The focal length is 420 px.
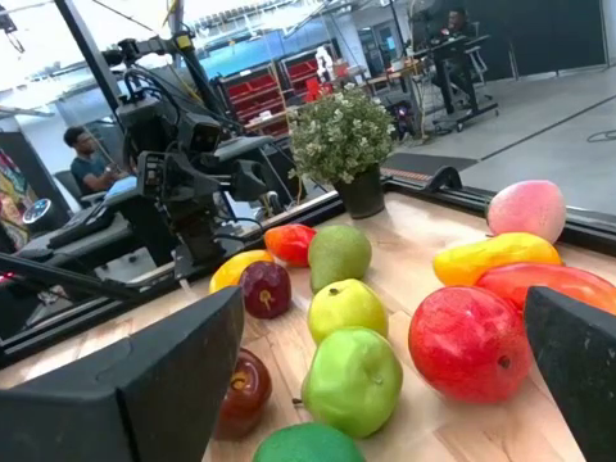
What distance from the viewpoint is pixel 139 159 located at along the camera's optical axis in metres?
0.551

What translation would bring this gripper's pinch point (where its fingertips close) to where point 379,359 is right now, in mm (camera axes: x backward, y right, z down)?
(-184, 31, 73)

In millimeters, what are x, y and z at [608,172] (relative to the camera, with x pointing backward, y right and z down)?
(-2168, 1686, -328)

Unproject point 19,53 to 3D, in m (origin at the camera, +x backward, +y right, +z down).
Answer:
(-3.639, -2.371, -1.471)

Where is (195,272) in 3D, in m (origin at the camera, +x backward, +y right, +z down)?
(-0.704, -0.183, 0.069)

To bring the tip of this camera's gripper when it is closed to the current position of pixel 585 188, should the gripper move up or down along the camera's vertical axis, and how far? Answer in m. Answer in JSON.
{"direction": "up", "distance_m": 0.252}

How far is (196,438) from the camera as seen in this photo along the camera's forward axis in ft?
0.271

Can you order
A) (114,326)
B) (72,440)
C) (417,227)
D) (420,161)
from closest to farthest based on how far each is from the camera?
(72,440) < (417,227) < (114,326) < (420,161)

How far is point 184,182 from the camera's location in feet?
1.825

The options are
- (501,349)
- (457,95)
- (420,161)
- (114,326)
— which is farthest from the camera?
(457,95)

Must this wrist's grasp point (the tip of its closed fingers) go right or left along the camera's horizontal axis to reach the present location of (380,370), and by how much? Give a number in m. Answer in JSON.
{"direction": "right", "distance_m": 0.031}

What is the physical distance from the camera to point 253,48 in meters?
3.853

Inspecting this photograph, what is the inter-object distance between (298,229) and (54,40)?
413.5 centimetres

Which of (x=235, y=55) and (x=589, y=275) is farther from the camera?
(x=235, y=55)

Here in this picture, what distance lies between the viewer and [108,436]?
0.189 feet

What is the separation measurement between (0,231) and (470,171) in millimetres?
2708

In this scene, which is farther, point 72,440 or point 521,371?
point 521,371

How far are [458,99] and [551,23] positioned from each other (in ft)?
3.553

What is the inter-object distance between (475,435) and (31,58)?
4.541 meters

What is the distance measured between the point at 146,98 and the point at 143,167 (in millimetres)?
123

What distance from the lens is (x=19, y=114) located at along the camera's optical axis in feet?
12.070

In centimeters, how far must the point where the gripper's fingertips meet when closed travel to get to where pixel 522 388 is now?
23.2

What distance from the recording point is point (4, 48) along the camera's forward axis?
358.0 cm

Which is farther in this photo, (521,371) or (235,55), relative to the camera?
(235,55)

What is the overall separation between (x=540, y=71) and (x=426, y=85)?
1253 millimetres

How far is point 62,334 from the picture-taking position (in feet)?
2.368

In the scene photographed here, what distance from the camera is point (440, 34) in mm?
3538
